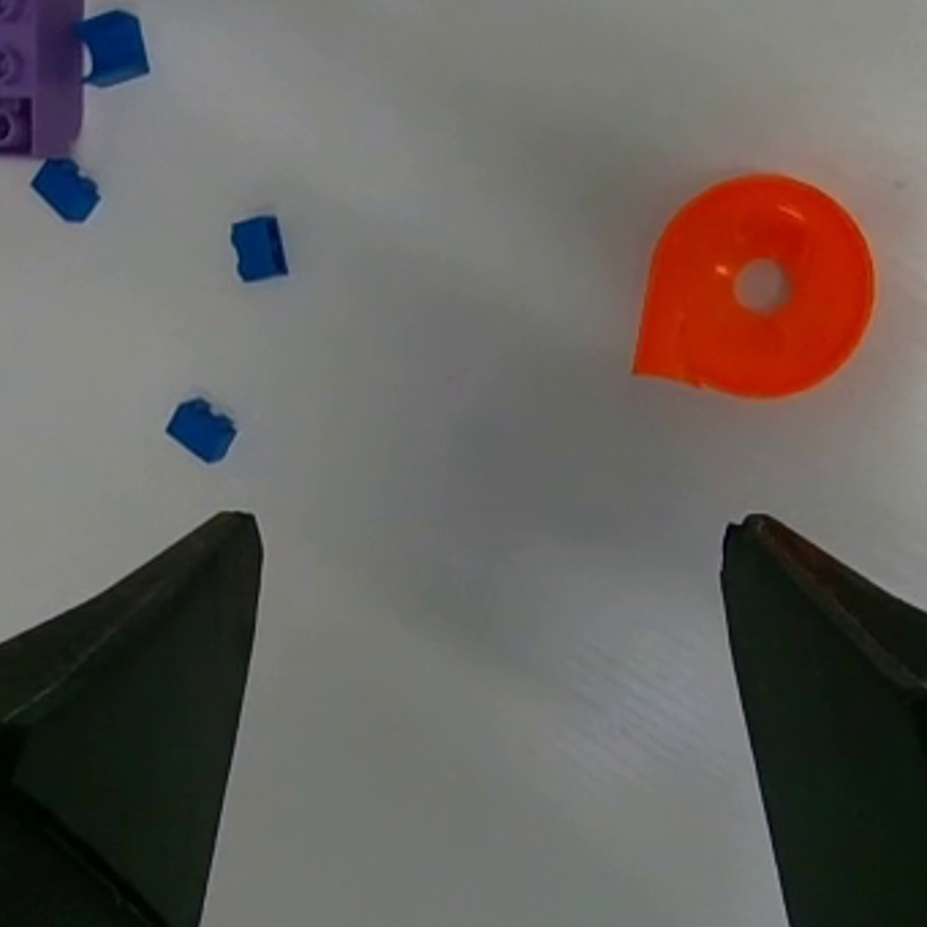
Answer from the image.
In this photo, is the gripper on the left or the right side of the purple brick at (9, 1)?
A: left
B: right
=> B
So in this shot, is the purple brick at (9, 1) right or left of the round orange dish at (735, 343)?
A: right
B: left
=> B
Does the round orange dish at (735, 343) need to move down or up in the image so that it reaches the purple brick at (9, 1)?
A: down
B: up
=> B
